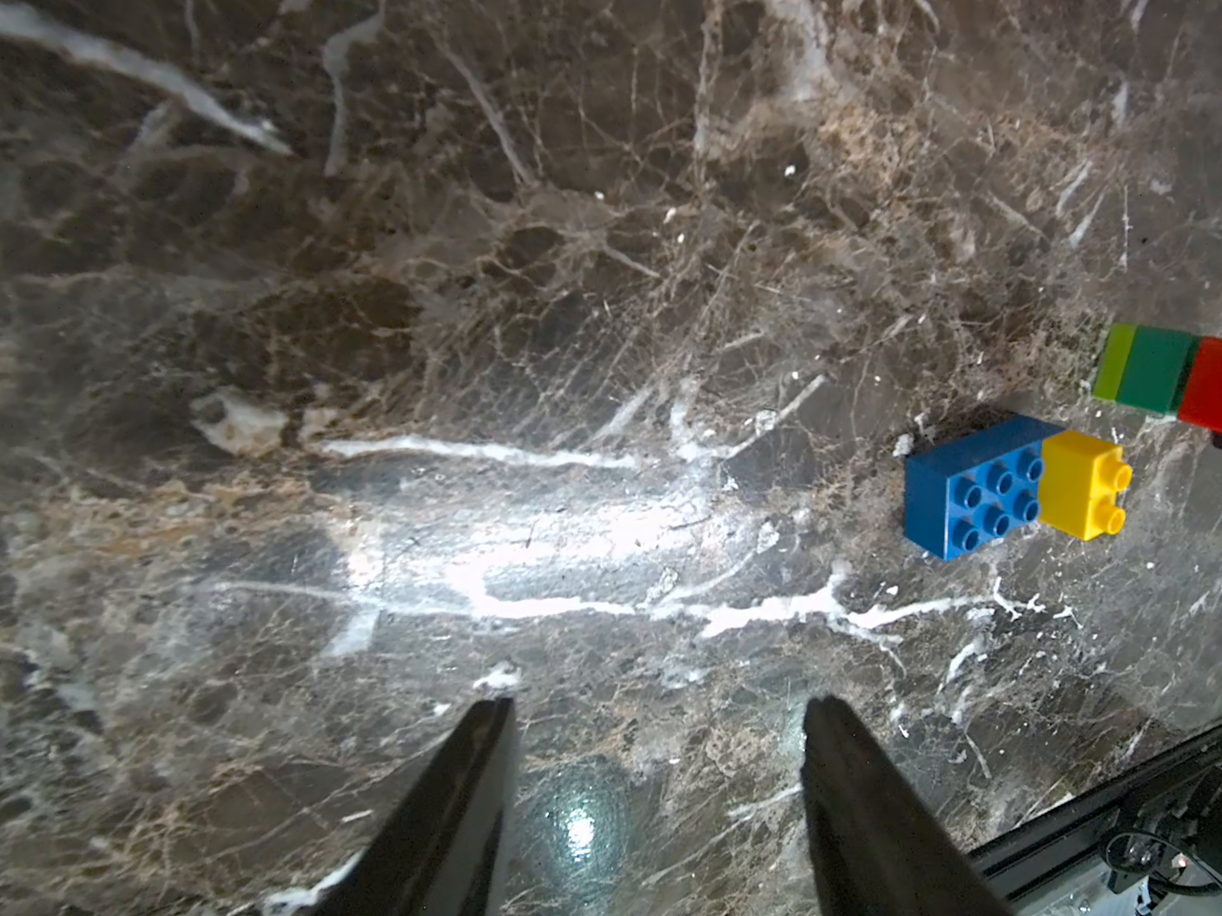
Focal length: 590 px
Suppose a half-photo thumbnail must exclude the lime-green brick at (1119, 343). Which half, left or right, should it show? left
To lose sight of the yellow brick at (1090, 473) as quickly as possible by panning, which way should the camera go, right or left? left
